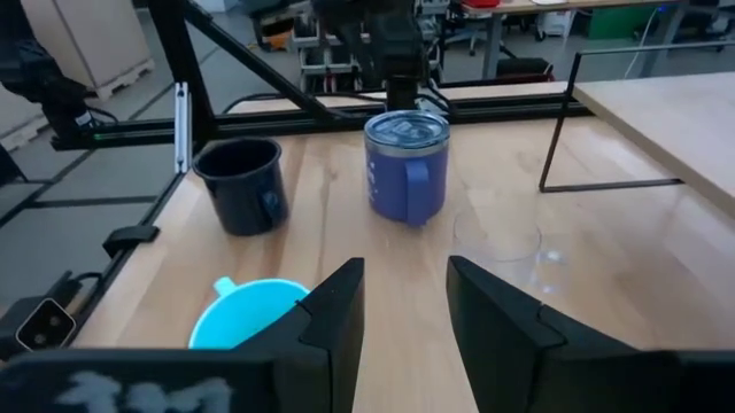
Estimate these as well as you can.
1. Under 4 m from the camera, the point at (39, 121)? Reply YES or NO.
YES
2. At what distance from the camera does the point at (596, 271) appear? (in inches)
I'd say 14.9 in.
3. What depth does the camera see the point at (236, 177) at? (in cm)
Close to 39.7 cm.
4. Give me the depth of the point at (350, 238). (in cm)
Close to 43.9 cm.
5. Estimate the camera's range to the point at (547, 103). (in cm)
Roughly 67.9 cm.
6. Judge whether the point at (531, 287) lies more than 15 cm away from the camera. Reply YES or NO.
YES
